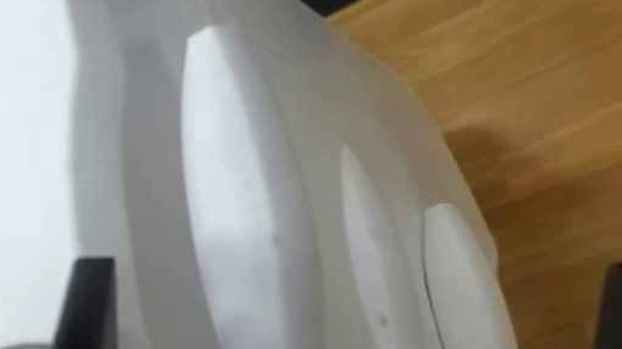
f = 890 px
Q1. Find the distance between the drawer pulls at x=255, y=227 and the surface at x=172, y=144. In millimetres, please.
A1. 28 millimetres

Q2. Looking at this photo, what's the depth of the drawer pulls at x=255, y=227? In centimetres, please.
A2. 17 centimetres

